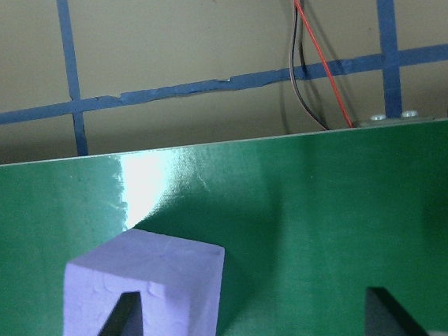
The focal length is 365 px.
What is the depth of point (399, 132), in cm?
17.1
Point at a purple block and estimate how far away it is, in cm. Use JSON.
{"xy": [147, 295], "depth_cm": 16.0}
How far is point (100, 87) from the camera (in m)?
0.29
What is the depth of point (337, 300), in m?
0.19
